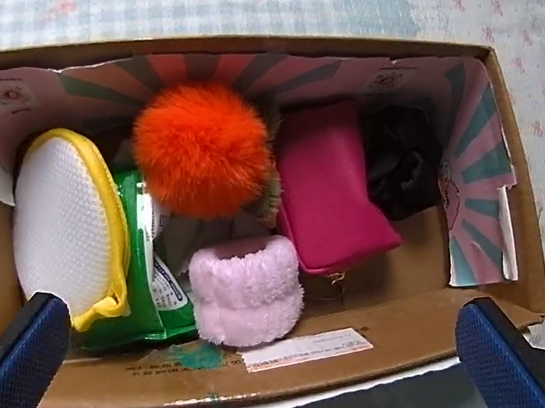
Q: Work out whether the box at (399, 302) or the orange pom-pom at (200, 144) is the more distant one.
A: the box
Q: open gripper how much for the orange pom-pom at (200, 144)?
A: 2.7 in
Q: Estimate how far the box at (399, 302) lies from the orange pom-pom at (200, 144) in the physical scene.
A: 6.6 in
